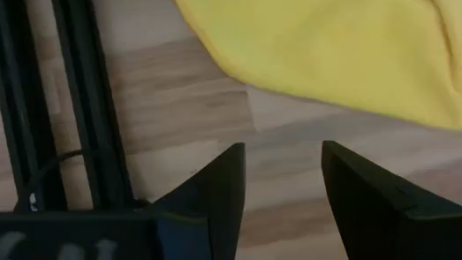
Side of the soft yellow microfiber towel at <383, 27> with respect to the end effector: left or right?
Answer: right
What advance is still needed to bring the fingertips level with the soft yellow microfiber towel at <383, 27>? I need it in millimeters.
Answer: 115
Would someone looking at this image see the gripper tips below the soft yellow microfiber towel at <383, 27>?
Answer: yes
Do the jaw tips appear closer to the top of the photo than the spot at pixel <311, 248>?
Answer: yes
